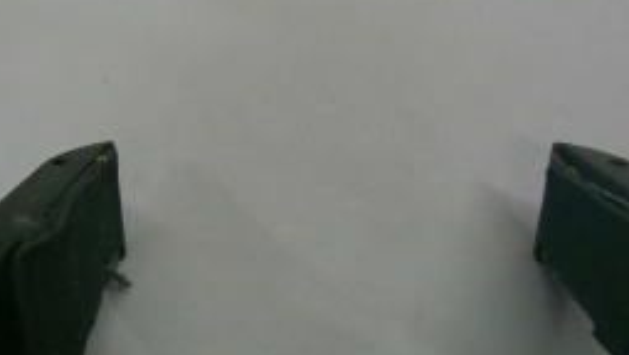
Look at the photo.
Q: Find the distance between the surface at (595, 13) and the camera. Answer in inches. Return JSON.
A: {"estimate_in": 5.4}
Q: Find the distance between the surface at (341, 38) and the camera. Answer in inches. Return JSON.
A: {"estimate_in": 5.1}
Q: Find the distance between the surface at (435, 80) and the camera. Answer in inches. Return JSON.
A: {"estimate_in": 5.0}
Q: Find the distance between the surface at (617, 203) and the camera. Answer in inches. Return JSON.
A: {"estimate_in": 3.0}
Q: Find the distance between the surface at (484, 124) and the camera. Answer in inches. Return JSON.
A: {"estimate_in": 4.8}
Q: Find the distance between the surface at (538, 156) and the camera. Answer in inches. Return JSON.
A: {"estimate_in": 4.8}
